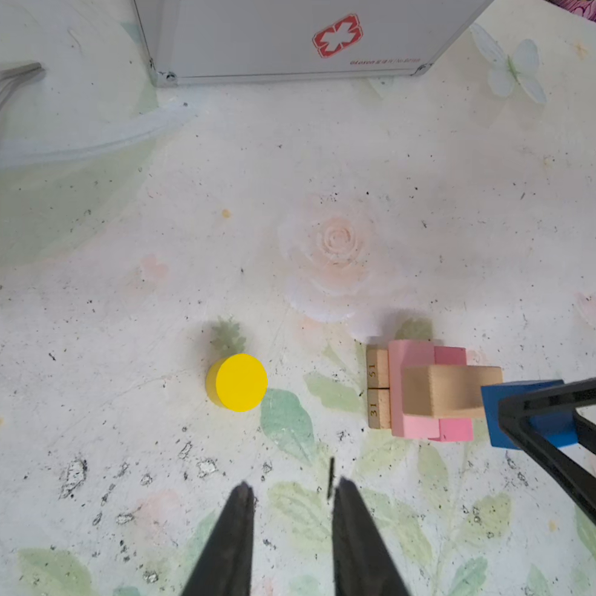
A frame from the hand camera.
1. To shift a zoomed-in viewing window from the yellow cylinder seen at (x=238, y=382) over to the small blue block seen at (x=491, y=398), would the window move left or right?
right
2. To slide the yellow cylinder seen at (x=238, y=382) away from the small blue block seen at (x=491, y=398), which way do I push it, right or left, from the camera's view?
left
